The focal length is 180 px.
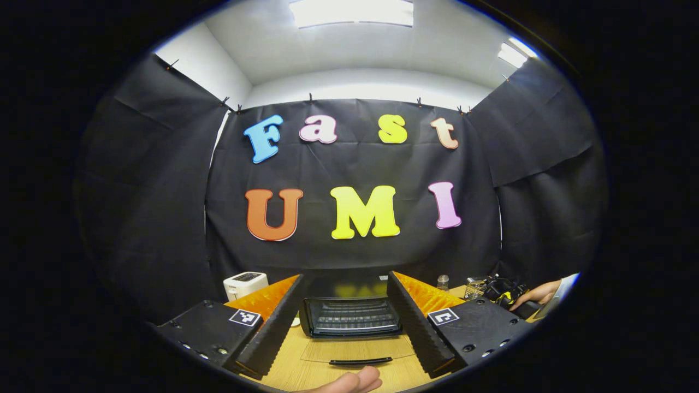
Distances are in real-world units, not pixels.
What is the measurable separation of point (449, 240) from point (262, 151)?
1.20 meters

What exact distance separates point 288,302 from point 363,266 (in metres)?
0.75

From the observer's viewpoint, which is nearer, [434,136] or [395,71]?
[434,136]

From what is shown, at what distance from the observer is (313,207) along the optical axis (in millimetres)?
861

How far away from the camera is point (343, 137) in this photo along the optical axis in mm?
944

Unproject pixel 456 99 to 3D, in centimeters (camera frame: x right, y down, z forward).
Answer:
(116.5, -122.7, 129.7)

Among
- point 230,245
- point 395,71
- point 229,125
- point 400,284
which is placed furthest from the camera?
point 395,71

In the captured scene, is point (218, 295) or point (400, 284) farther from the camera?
point (218, 295)

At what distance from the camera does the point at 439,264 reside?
789mm

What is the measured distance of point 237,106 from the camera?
0.94 metres

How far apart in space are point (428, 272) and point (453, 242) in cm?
23.3

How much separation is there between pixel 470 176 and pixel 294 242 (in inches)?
44.42

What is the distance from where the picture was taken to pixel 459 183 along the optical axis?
885 mm

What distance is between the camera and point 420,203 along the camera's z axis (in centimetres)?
88.6

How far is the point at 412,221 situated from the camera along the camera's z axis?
85.7cm

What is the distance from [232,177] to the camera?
0.83 metres

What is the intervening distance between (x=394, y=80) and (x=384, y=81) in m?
0.13

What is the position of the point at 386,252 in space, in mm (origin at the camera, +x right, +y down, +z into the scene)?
(189, 297, 809)

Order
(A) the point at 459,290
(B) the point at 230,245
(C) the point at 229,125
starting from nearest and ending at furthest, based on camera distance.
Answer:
(A) the point at 459,290, (B) the point at 230,245, (C) the point at 229,125

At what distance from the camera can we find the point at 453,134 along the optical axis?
97.8 centimetres

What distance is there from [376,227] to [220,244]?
86.2 cm

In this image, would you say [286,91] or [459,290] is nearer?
[459,290]

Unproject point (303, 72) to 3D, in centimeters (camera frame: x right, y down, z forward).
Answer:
(-57.7, -187.5, 161.1)
